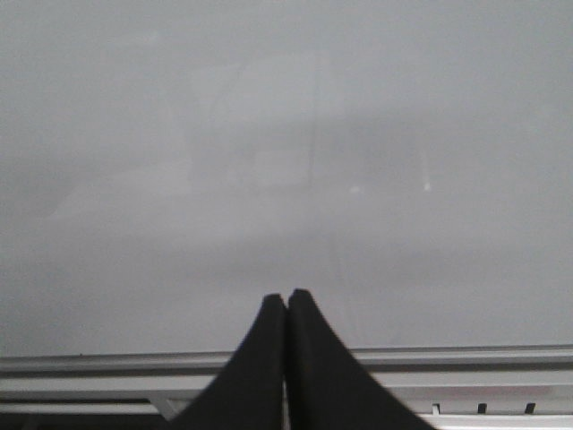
### The large glossy grey-white whiteboard seen at column 208, row 157, left or right of the fingertips, and how much in centimeters?
Left 4.4 cm

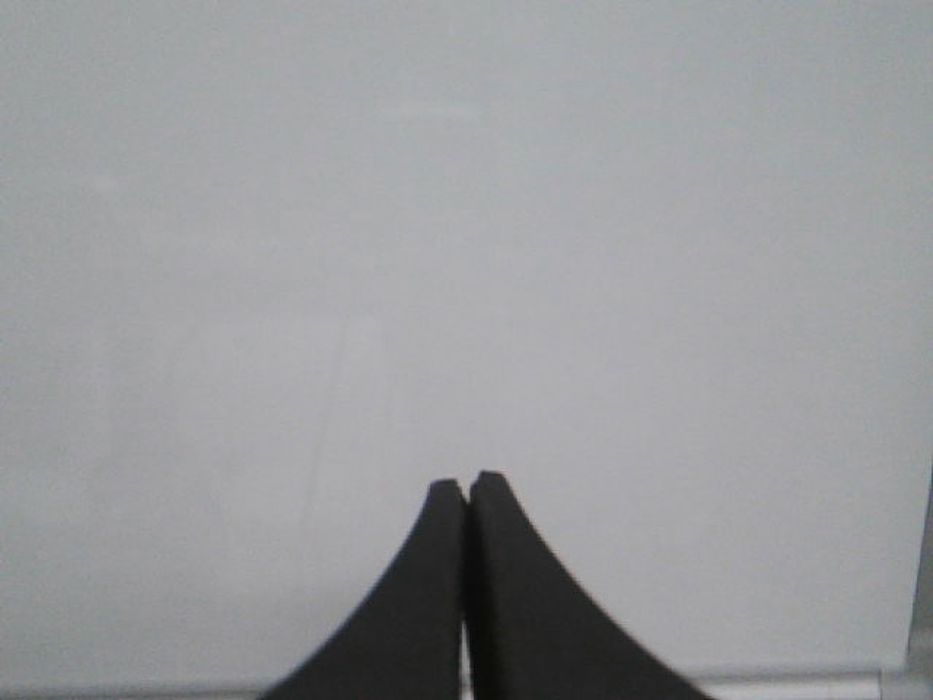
### The large glossy grey-white whiteboard seen at column 338, row 255, left or right of the fingertips, and how much in centimeters?
Left 5.0 cm

